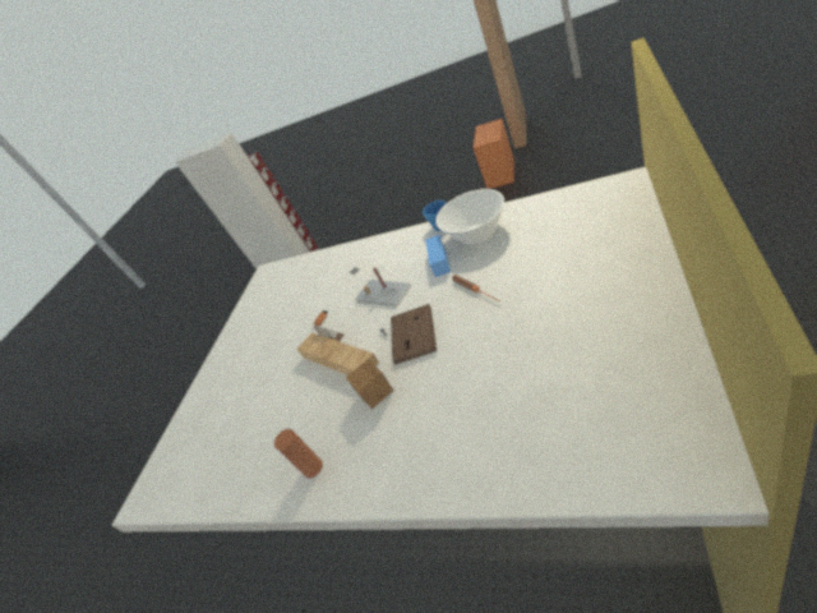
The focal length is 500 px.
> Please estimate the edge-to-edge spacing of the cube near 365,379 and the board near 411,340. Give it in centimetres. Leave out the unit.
3.4
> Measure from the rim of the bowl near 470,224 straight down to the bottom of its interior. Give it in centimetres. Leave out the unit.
6.1
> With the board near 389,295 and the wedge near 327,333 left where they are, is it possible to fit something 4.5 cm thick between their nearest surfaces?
yes
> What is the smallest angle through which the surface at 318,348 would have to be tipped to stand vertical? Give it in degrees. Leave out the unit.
89
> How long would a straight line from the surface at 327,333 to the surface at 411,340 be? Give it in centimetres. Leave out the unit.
19.0
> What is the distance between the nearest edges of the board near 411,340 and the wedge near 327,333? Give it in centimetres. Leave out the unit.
10.8
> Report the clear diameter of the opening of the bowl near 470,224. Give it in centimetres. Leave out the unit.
14.4
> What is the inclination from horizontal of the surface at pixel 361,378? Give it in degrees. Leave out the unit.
1
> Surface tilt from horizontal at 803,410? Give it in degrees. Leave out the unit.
90
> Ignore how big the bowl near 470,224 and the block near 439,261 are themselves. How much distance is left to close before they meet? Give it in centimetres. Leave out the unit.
1.5
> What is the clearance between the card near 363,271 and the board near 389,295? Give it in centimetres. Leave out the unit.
0.9
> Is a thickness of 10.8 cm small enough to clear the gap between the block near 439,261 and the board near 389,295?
no
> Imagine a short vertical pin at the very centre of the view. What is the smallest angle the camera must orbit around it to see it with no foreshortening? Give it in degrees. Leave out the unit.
37
